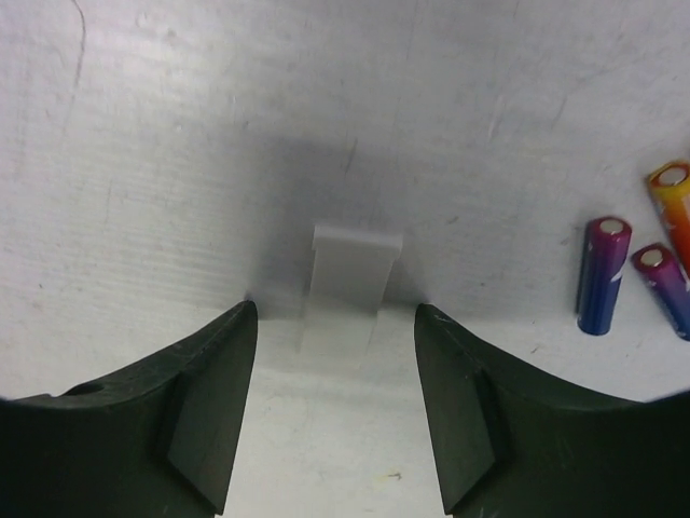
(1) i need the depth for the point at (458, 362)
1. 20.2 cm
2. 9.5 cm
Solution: 2
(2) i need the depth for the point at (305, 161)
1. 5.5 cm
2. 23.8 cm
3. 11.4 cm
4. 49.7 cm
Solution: 3
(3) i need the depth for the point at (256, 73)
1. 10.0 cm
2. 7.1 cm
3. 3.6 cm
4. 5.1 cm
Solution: 1
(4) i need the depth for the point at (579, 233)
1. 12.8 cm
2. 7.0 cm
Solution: 1
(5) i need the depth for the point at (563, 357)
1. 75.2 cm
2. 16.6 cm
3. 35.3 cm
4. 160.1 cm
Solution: 2
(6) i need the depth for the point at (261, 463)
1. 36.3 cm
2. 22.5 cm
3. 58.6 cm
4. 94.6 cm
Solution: 2
